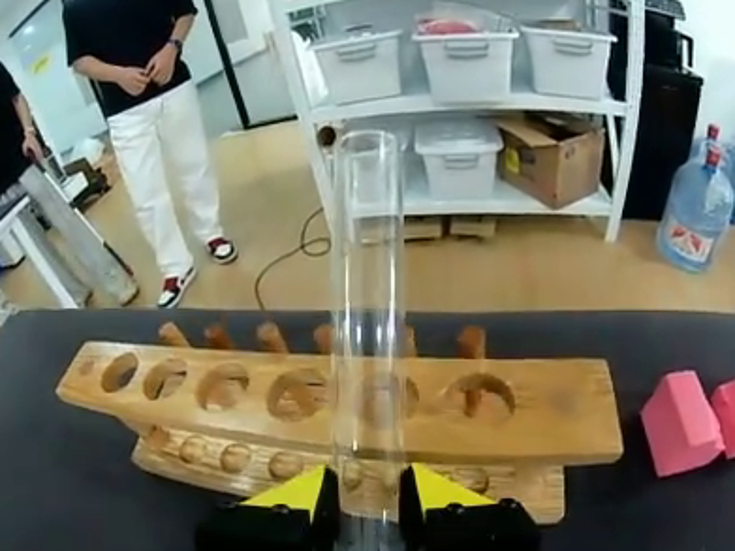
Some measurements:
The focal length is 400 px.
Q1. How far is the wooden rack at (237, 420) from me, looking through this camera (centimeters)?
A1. 12.3 centimeters from the camera.

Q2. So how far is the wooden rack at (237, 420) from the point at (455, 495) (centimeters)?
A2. That's roughly 7.7 centimeters.

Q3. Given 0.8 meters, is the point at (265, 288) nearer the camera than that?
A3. nope

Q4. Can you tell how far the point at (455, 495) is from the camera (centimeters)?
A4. That's 8.1 centimeters.

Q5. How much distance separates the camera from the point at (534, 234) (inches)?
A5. It's roughly 58.6 inches from the lens.

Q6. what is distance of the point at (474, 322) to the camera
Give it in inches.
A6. Roughly 9.5 inches.

